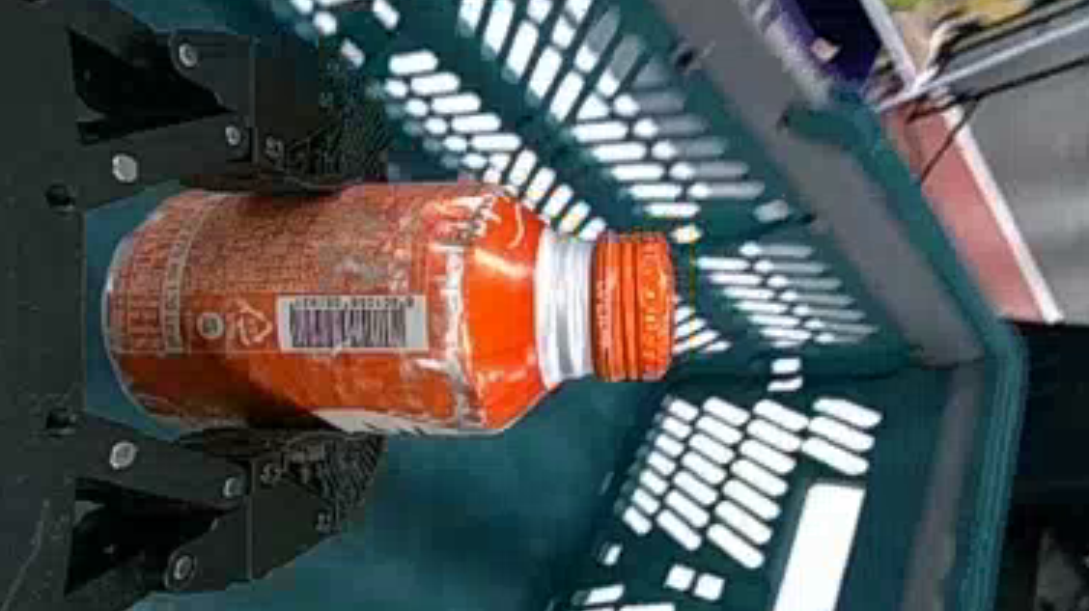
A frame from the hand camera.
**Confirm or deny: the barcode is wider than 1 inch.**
No.

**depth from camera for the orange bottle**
6.0 inches.

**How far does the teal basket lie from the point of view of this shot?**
11.0 inches.

